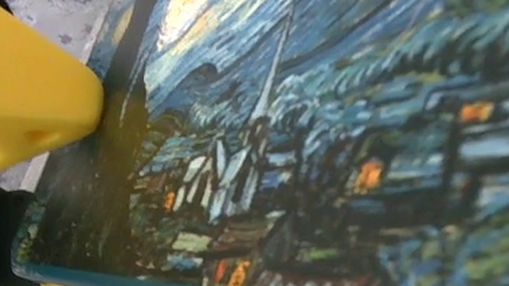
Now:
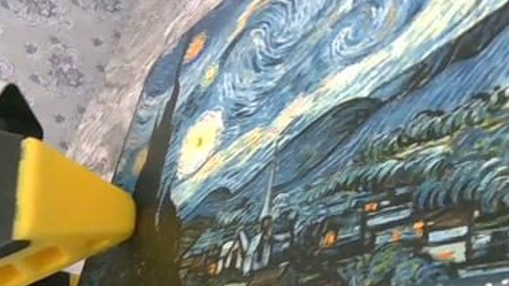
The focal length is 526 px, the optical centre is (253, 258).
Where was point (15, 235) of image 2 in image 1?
out of view
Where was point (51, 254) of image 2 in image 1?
out of view
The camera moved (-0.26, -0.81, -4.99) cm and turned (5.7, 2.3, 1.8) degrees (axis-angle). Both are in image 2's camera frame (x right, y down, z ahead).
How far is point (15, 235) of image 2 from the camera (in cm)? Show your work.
Match in image 1: out of view, so can't triangulate
Depth ≈ 14.3 cm
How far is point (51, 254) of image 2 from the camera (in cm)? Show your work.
Match in image 1: out of view, so can't triangulate
Depth ≈ 16.2 cm
